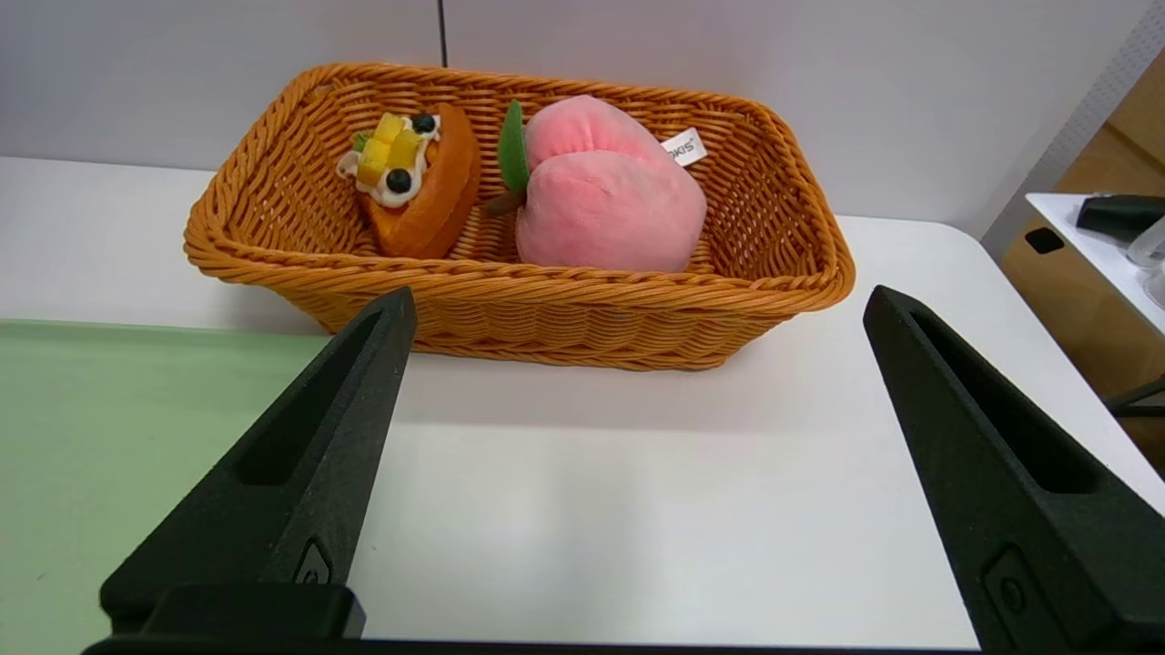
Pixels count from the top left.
Q: How long does the basket measure from end to end?
A: 11.5 inches.
Q: Depth estimate for the basket, please.
A: 9.3 inches.
